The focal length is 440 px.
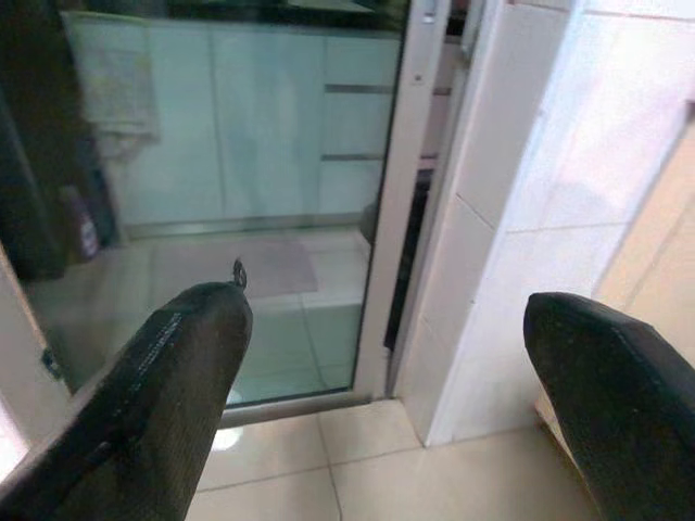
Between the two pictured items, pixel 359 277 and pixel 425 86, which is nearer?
pixel 425 86

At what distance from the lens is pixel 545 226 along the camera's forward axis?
25.42 inches

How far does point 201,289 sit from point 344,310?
2.701ft

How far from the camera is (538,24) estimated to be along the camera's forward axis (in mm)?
567

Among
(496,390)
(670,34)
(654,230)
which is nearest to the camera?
(670,34)

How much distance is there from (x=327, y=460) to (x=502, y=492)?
373 millimetres

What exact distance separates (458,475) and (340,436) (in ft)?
0.87

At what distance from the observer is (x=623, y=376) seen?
69 mm

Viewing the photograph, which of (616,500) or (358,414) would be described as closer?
(616,500)

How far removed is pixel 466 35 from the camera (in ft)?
2.00

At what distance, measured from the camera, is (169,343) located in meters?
0.07

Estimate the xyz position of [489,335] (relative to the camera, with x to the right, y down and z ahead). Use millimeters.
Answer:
(242, 129, 784)

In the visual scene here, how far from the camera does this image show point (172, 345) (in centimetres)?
6.8

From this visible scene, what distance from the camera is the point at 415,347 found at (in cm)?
97.6

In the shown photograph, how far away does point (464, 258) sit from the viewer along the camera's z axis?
2.616ft

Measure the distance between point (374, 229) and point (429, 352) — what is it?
0.30 meters

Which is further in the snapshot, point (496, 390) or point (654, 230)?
point (496, 390)

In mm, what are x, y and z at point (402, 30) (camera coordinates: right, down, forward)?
(70, -333, 622)

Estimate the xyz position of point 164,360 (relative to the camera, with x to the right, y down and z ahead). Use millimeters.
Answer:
(-28, 15, 66)

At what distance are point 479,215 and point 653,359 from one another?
27.74 inches

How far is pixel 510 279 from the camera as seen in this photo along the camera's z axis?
70.9 centimetres

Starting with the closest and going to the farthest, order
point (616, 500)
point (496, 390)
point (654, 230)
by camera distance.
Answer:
point (616, 500), point (654, 230), point (496, 390)

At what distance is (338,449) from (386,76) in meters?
0.75
